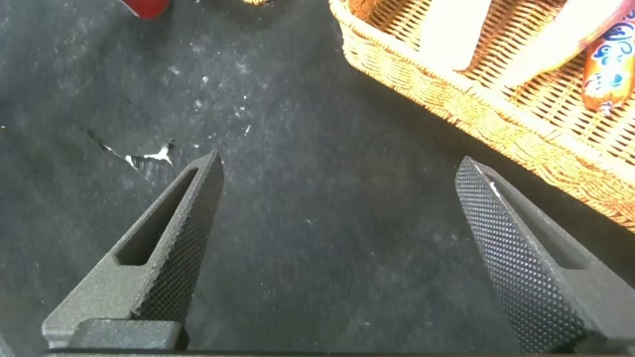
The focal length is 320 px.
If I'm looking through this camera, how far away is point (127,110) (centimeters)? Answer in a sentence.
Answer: Measured from the camera, point (127,110) is 36.5 cm away.
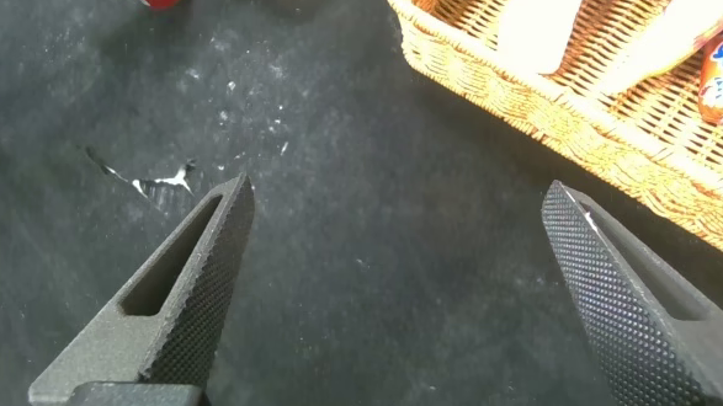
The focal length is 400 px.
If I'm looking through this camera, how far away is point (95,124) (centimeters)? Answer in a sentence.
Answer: Measured from the camera, point (95,124) is 38.4 cm away.
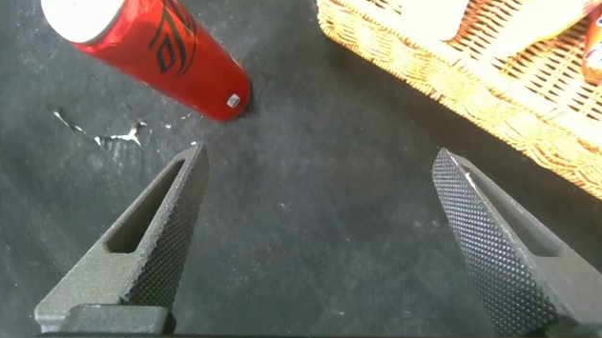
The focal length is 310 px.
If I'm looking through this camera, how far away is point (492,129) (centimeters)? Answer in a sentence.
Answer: Measured from the camera, point (492,129) is 22.2 cm away.
